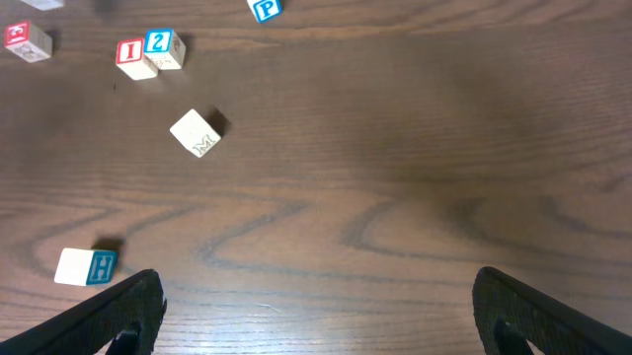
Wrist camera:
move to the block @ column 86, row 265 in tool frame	20.2 cm to the left, 11.8 cm down, 15.0 cm forward
